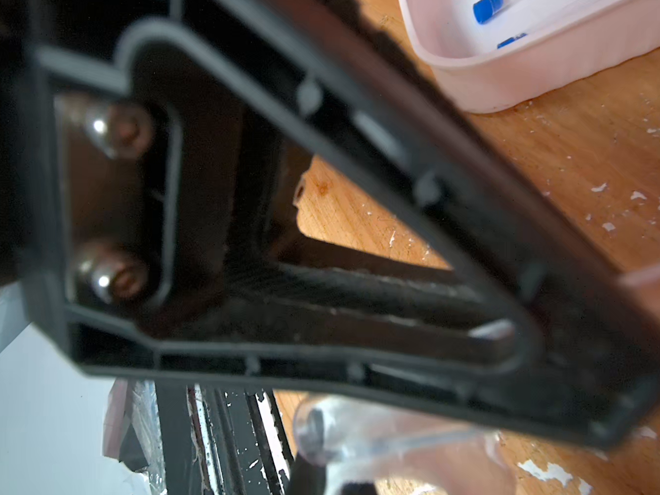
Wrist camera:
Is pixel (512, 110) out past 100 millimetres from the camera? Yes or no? yes
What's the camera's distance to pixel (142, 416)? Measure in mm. Approximately 325 millimetres.
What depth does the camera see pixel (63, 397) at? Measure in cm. Around 40.4 centimetres.
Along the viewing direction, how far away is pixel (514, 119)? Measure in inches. I'd estimate 9.6 inches.
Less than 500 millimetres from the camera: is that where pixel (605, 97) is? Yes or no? yes
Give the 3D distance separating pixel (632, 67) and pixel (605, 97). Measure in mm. ~25 millimetres
